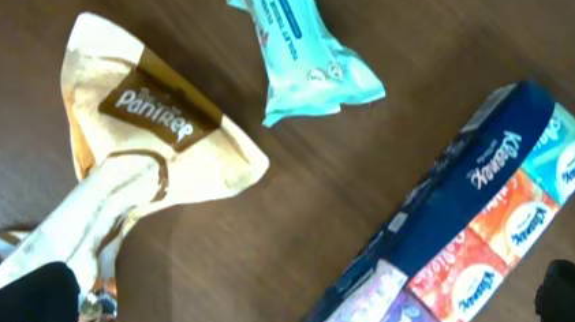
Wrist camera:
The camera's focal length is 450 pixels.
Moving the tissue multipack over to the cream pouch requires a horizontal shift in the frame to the left.
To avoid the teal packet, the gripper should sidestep right.
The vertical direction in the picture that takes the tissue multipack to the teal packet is up.
